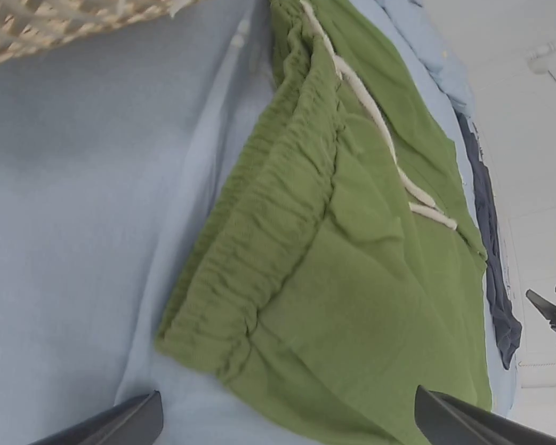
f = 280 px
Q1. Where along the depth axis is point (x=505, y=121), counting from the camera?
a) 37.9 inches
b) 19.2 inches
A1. a) 37.9 inches

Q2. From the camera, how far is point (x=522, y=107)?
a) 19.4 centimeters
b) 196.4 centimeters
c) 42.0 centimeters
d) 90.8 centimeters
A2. d) 90.8 centimeters

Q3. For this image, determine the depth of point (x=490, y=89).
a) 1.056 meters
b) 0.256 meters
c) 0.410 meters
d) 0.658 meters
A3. a) 1.056 meters

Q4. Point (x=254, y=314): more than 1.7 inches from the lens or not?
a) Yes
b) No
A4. a) Yes

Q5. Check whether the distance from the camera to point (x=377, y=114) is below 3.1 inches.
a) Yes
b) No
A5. b) No

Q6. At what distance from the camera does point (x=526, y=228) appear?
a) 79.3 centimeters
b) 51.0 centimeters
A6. a) 79.3 centimeters

